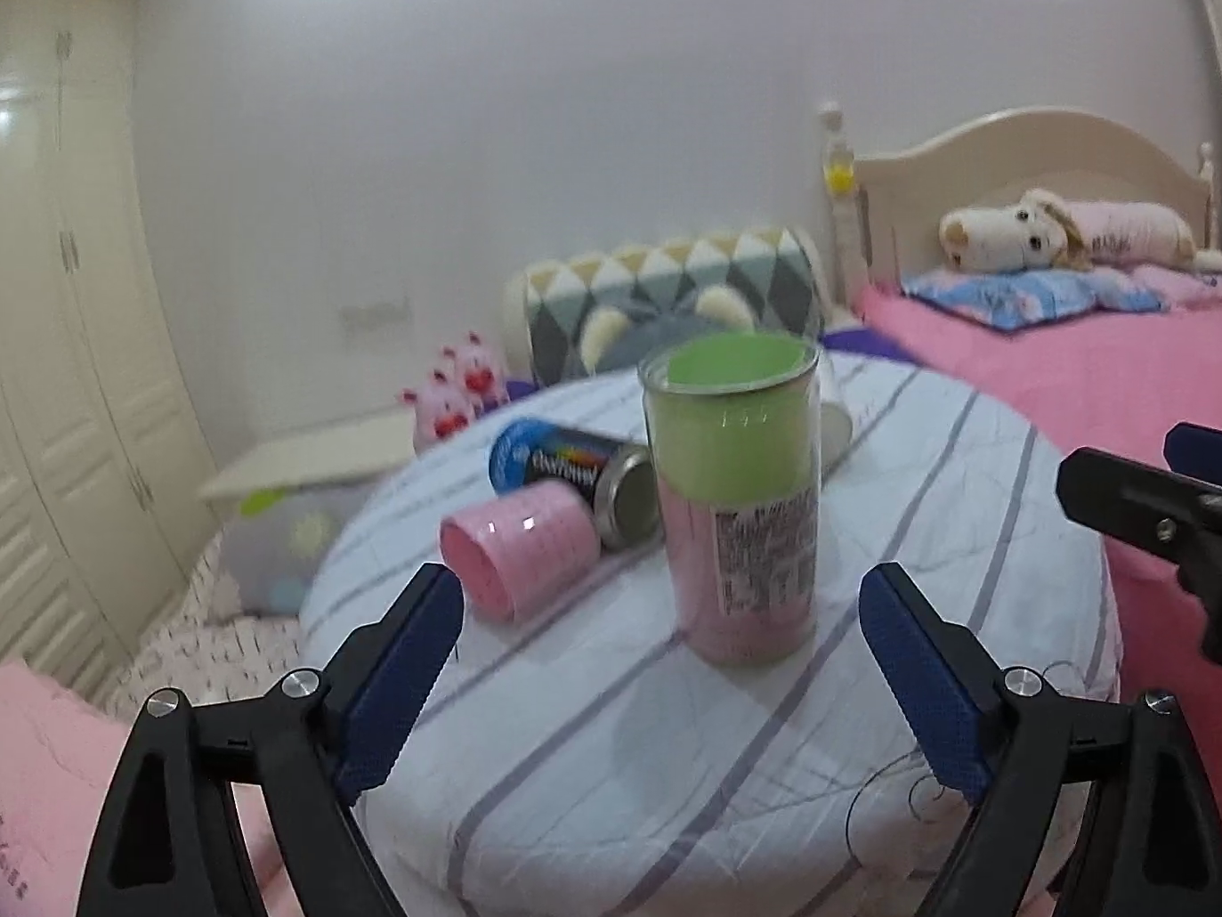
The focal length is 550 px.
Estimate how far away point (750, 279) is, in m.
1.182
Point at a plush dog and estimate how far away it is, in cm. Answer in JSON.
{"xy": [1037, 232], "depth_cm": 104.4}
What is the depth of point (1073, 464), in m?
0.105
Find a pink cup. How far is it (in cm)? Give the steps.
Location: (518, 549)
Opposite edges: (497, 498), (549, 601)
Size in pixels = sqrt((549 - 497)^2 + (601 - 498)^2) = 115 px
Real size: about 5.9 cm
Depth = focal length * real size / size in pixels = 550 * 5.9 / 115 = 28.2 cm
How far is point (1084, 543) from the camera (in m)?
0.228
